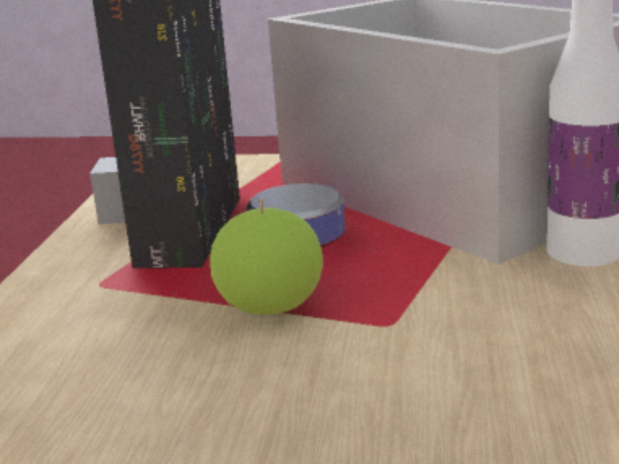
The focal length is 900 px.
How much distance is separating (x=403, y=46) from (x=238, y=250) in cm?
23.3

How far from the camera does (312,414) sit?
1.779ft

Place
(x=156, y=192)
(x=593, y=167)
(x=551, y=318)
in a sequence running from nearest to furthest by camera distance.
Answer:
1. (x=551, y=318)
2. (x=593, y=167)
3. (x=156, y=192)

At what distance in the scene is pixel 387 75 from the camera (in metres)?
0.760

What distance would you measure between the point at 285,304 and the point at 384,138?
21.4cm

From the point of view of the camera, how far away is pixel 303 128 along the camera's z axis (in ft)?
2.901

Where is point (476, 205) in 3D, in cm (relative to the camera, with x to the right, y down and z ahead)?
(13.4, -2.1, 71.7)

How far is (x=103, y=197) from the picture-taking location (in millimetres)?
857

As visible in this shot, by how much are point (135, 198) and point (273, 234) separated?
0.160m

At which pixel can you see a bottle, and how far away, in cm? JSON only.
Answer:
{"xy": [588, 128], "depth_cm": 66.0}

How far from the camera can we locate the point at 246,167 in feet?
3.281

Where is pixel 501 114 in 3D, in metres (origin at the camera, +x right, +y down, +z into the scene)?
(0.145, -0.089, 0.671)

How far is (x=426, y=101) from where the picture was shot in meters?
0.730

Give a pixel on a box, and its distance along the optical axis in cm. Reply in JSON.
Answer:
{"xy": [168, 111], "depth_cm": 70.6}

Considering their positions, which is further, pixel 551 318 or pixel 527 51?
pixel 527 51

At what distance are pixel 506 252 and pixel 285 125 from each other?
0.955 ft

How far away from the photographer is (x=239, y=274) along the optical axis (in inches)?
24.72

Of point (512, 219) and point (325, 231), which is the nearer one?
point (512, 219)

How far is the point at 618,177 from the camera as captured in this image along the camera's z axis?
0.679m
